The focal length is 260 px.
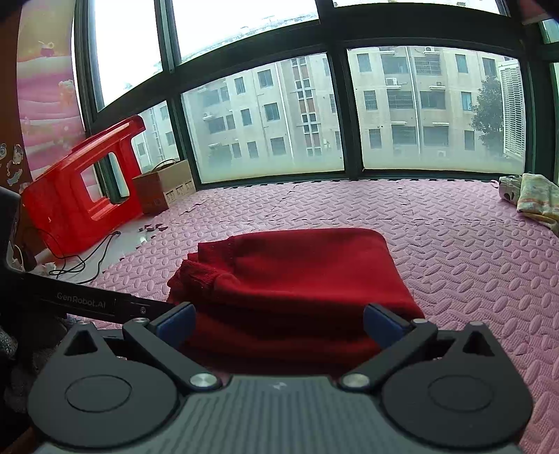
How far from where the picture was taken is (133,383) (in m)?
0.046

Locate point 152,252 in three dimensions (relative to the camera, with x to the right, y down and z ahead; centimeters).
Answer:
(-27.2, 2.2, 51.1)

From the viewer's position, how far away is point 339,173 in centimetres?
76.7

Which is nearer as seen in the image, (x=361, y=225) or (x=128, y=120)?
(x=361, y=225)

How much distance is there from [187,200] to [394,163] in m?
0.683

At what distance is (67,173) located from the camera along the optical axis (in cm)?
56.4

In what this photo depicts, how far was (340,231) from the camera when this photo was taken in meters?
0.309

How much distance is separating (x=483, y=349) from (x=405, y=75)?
763 millimetres

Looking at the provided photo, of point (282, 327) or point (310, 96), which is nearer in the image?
point (282, 327)

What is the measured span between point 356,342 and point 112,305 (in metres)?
0.188

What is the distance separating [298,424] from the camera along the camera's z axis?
1.59 inches

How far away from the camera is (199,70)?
0.734 metres

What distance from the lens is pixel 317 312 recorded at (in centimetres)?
20.0

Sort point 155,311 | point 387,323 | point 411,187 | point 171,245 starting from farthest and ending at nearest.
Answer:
point 411,187 > point 171,245 > point 155,311 > point 387,323

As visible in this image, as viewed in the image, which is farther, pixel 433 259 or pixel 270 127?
pixel 270 127

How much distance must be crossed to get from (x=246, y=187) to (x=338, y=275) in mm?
657

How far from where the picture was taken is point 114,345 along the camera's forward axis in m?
0.070

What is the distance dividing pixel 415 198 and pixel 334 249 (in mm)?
345

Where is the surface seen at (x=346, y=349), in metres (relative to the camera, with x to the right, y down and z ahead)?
(0.052, 0.084, 0.186)

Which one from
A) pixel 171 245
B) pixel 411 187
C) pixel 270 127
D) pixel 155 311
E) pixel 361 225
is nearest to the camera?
pixel 155 311

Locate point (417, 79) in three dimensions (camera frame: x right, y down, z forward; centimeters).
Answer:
(39.0, -45.6, 54.8)

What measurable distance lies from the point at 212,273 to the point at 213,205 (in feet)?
1.675

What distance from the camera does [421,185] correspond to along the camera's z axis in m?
0.592
